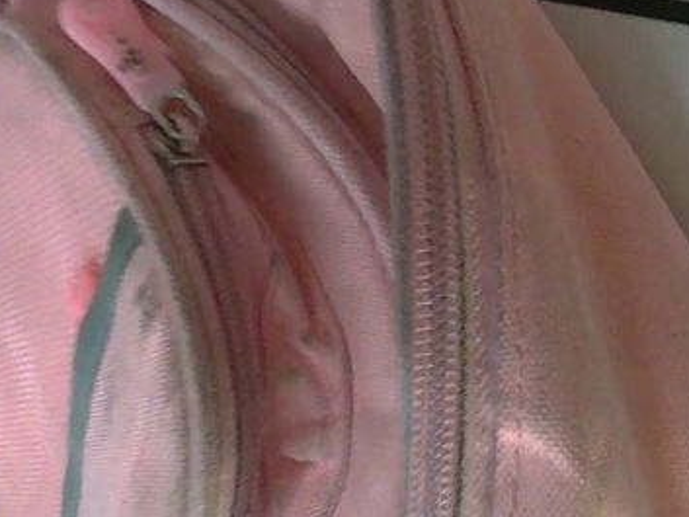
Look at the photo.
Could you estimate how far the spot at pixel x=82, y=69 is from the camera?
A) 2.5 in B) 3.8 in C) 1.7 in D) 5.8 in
D
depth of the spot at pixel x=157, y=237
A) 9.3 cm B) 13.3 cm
B
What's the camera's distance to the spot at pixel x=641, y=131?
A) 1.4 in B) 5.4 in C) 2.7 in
B
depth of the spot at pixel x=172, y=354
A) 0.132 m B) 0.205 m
A
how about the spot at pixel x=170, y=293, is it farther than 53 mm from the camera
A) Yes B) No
A
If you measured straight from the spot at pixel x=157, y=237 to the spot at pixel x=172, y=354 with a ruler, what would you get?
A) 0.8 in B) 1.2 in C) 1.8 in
A
